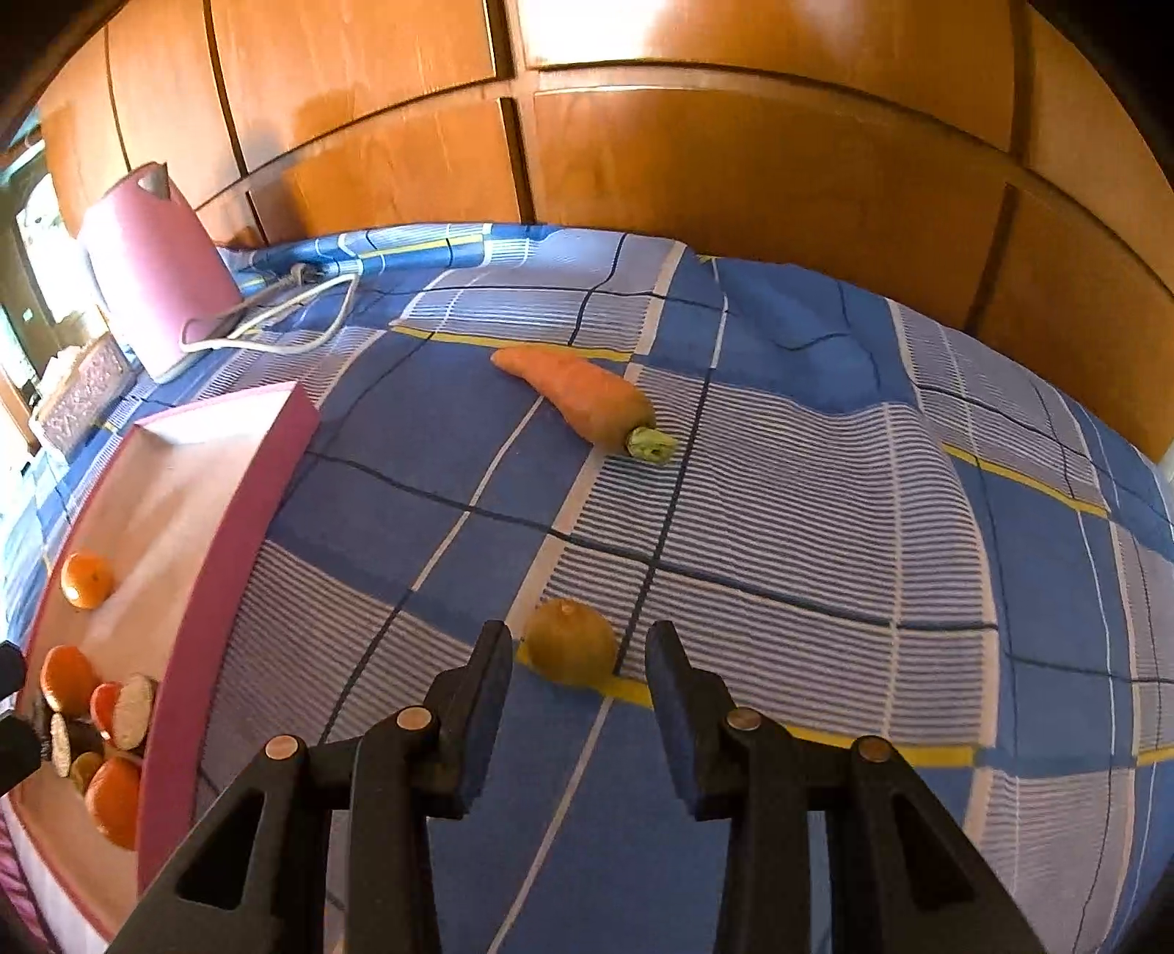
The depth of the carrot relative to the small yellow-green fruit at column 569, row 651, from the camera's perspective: farther.
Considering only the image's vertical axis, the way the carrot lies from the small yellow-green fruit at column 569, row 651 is up.
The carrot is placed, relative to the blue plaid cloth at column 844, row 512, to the left in this shot.
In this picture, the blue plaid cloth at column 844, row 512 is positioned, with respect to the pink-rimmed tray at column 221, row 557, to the right.
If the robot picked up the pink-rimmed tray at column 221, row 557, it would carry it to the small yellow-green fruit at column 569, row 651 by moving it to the right in the frame.
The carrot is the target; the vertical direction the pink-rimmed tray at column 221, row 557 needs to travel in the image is up.
